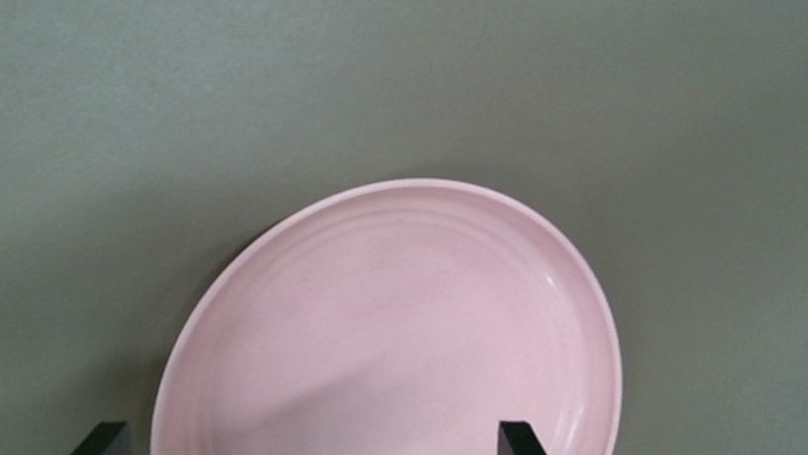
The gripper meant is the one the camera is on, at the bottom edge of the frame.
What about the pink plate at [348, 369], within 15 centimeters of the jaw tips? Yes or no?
yes
